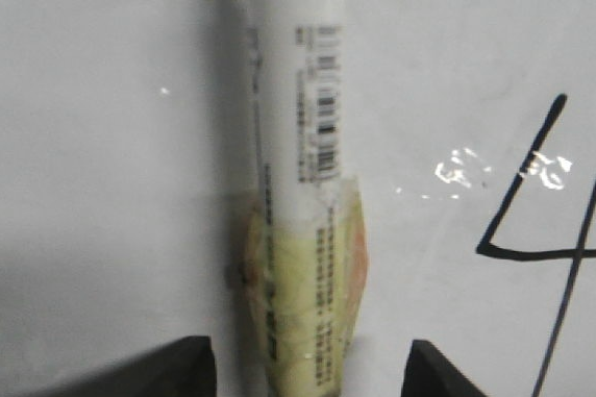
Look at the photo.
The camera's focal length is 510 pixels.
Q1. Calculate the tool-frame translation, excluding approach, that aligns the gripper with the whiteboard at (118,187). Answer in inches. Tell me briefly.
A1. You'd move 1.6 in to the left and 1.7 in up.

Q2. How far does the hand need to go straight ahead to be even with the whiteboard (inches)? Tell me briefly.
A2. Close to 0.3 in.

